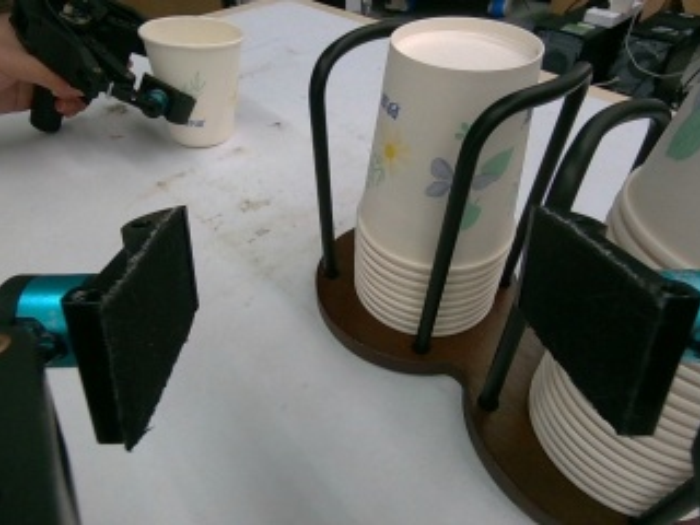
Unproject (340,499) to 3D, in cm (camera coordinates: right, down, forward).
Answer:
(-0.4, 9.2, 18.4)

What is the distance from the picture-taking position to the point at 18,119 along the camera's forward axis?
1.357 feet

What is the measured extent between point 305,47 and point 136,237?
52.0 cm

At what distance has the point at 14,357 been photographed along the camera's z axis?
62mm

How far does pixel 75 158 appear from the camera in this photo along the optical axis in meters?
0.364

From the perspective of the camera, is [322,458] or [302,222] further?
[302,222]

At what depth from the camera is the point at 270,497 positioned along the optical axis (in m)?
0.183

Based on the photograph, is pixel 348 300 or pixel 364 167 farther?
pixel 364 167

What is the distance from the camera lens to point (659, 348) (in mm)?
76

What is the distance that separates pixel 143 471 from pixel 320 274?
125 mm

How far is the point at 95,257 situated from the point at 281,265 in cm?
11.5

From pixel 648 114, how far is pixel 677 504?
0.121 metres

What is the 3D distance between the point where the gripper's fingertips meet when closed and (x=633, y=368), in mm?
56

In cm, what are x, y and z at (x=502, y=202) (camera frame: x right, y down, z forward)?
(5.9, -2.3, 18.9)

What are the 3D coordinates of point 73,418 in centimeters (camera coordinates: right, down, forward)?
(-12.4, 7.0, 20.4)

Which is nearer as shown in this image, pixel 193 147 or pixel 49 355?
pixel 49 355

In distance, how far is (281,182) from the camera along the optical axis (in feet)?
1.121

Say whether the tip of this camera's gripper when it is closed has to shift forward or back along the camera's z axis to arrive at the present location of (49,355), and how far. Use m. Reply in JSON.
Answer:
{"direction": "back", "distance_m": 0.039}

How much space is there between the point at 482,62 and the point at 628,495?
0.156 m

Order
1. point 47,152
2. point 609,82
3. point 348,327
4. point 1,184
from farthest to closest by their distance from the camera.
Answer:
point 609,82, point 47,152, point 1,184, point 348,327

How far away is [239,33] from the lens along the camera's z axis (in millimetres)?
356

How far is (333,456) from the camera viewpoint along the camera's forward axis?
197 mm

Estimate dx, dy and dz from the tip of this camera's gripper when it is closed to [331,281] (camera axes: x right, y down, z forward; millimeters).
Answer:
(-12, 3, 142)

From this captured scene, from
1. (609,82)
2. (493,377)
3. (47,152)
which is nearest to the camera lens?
(493,377)

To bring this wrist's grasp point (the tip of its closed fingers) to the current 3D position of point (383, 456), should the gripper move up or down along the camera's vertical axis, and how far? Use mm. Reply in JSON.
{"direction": "down", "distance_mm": 73}

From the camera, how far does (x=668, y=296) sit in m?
0.073

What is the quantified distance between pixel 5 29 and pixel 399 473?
1.241 feet
